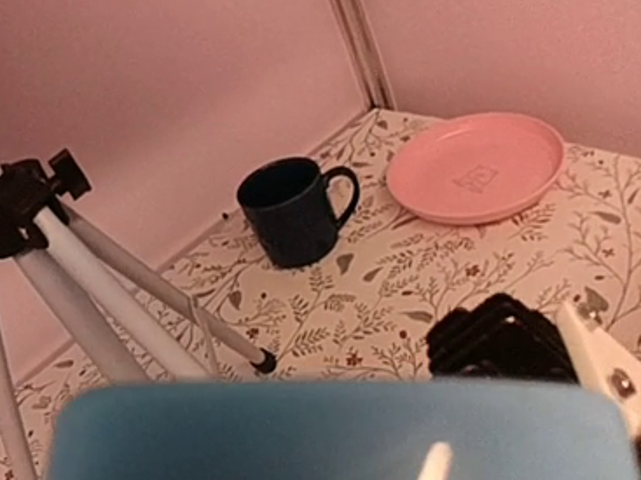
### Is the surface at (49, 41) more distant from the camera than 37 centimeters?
yep

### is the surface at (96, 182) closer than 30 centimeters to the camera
nope

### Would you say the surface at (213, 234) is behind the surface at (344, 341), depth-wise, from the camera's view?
yep

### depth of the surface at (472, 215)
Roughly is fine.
Somewhere near 56 centimeters.

